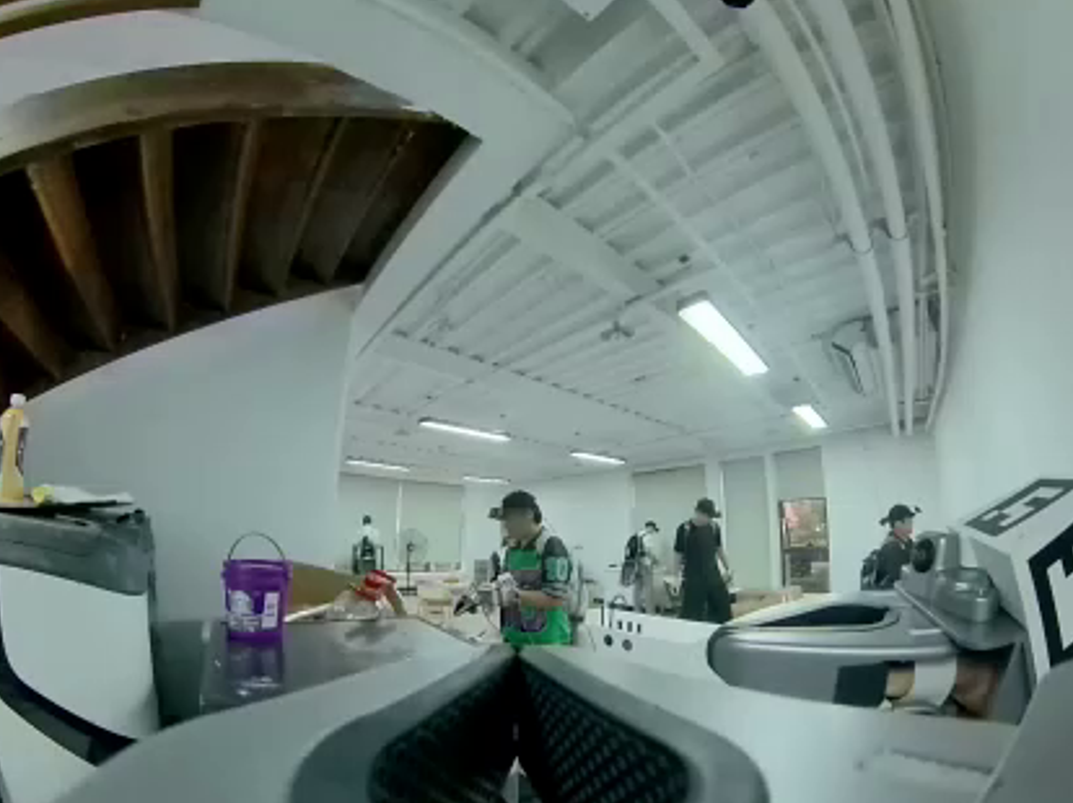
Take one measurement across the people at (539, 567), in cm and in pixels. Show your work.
Physical size ≈ 35.3 cm
Opposite edges: (504, 567), (571, 567)
Apparent size = 571 − 504 = 67 px
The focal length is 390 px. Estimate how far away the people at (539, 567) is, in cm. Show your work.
Distance = focal length × physical size ÷ apparent size = 390 × 35.3 ÷ 67 = 205.5 cm
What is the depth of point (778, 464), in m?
4.686
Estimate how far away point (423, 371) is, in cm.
361.9
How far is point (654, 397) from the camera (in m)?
3.951
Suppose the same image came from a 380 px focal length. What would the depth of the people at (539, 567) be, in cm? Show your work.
Distance = focal length × physical size ÷ apparent size = 380 × 35.3 ÷ 67 = 200.2 cm
